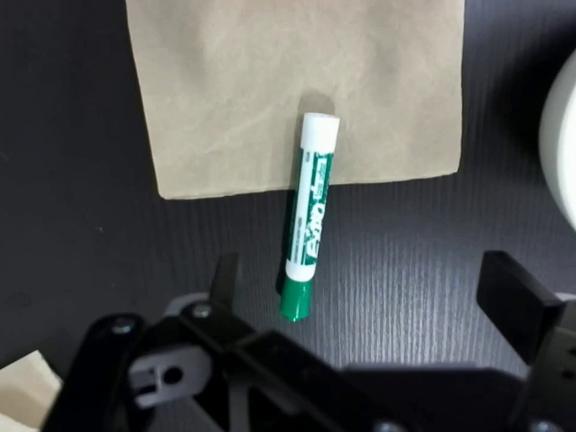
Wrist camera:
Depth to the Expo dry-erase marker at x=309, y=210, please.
It's about 22.9 cm away.
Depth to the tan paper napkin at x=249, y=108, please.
It's about 22.8 cm away.
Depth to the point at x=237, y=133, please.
It's about 23.2 cm away.
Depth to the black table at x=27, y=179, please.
It's about 24.5 cm away.
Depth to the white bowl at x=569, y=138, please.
It's about 17.9 cm away.
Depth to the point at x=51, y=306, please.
It's about 27.1 cm away.
